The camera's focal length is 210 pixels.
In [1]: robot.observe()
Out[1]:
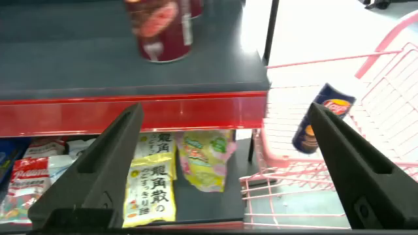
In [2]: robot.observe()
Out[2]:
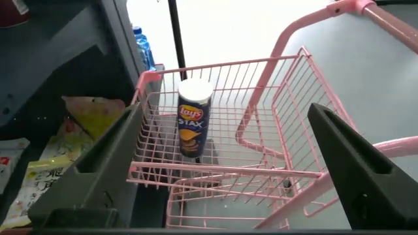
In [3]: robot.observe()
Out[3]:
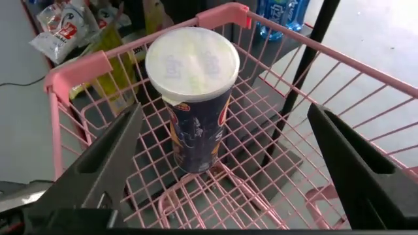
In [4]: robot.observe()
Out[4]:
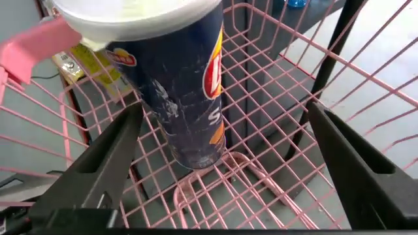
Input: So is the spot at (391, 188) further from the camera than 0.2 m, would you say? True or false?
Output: False.
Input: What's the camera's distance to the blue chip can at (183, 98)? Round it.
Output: 0.12 m.
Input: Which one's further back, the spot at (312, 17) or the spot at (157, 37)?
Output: The spot at (312, 17).
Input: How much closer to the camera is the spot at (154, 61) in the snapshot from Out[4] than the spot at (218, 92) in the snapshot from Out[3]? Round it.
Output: 0.06 m.
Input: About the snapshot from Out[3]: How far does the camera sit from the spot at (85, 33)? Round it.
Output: 0.62 m.
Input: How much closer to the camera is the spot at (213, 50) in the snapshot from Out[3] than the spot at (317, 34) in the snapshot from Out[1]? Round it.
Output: 2.00 m.
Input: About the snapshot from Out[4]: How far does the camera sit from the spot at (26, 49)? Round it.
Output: 0.21 m.
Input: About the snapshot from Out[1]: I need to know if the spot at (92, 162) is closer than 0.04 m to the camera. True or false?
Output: False.
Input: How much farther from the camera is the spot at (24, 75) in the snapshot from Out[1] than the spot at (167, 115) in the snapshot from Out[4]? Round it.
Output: 0.10 m.
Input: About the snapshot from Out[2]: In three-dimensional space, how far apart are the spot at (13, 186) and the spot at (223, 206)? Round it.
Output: 0.82 m.
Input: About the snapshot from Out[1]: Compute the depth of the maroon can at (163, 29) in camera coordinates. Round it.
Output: 0.21 m.
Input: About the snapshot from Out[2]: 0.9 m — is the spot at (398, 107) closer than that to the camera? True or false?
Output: False.
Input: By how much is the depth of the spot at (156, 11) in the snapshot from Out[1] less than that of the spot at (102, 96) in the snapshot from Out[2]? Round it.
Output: 0.37 m.
